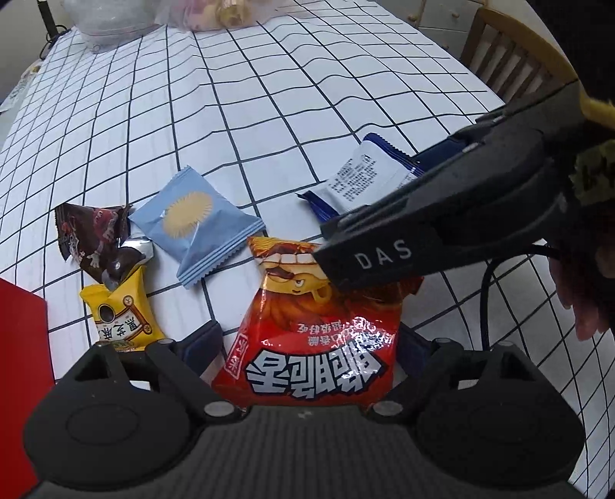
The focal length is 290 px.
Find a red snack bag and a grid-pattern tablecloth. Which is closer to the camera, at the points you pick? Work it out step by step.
Red snack bag: pixel (318, 341), depth ≈ 12.7 cm
Grid-pattern tablecloth: pixel (268, 114), depth ≈ 22.2 cm
Compare the depths: 12.7 < 22.2
Answer: red snack bag
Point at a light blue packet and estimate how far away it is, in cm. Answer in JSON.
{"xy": [200, 227], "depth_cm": 15.7}
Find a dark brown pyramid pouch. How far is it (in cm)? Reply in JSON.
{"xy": [96, 238], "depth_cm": 14.7}
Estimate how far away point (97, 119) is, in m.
0.229
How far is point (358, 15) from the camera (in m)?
0.330
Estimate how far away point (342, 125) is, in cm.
21.8
